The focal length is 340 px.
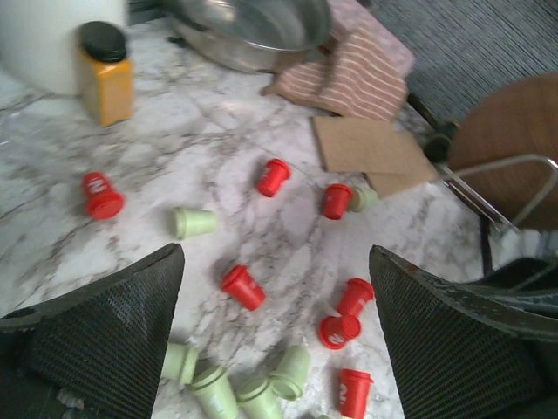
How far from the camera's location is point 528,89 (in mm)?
452

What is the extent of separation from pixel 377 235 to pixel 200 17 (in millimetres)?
370

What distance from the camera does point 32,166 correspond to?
0.346 m

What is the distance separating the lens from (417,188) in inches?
22.21

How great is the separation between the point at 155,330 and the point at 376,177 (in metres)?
0.459

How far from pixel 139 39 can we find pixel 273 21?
0.243m

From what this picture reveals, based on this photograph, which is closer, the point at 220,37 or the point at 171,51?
the point at 220,37

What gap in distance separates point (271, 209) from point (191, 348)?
19.5 centimetres

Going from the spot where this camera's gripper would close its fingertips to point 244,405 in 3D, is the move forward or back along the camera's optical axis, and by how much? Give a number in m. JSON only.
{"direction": "forward", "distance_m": 0.150}

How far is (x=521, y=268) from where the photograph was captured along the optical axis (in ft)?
0.804

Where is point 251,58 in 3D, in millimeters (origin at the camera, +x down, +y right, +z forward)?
(-212, -38, 473)

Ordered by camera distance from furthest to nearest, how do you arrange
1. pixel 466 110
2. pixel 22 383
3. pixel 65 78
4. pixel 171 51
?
pixel 466 110, pixel 171 51, pixel 65 78, pixel 22 383

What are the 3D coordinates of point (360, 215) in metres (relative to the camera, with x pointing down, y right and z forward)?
(0.006, 0.117, 0.489)

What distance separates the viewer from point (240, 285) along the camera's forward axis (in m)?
0.342

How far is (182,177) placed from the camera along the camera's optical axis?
0.406 metres

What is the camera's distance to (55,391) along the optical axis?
0.068m

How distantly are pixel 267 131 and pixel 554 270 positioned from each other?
14.42 inches

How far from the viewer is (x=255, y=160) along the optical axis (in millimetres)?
461

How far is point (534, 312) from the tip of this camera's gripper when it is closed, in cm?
17.6

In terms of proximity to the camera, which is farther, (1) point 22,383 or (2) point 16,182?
(2) point 16,182

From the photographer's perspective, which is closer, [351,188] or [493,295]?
[493,295]

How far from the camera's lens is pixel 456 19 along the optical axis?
24.54 inches

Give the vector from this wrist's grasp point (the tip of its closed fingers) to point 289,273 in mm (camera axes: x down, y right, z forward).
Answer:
(56, 18, 254)

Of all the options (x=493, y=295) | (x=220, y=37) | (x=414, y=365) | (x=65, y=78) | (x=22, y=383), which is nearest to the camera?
(x=22, y=383)

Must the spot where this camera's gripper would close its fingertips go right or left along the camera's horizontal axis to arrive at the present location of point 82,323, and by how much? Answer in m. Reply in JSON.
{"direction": "left", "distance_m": 0.037}

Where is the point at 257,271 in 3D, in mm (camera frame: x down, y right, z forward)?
(70, -24, 390)

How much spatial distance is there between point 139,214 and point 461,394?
0.351 meters
